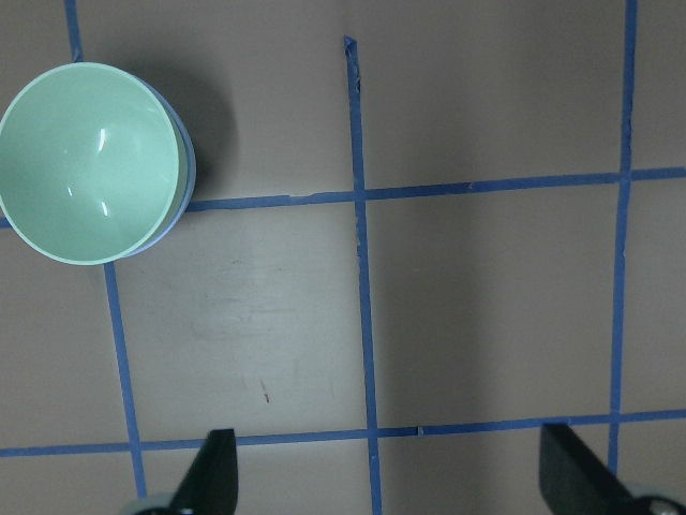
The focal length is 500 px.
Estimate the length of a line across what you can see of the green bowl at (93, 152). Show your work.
True size ≈ 14.9 cm
Edge pixels: (95, 63), (95, 263)
Apparent size = 263 − 63 = 200 px
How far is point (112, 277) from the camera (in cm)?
46.9
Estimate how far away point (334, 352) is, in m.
0.480
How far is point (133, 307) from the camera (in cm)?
47.4
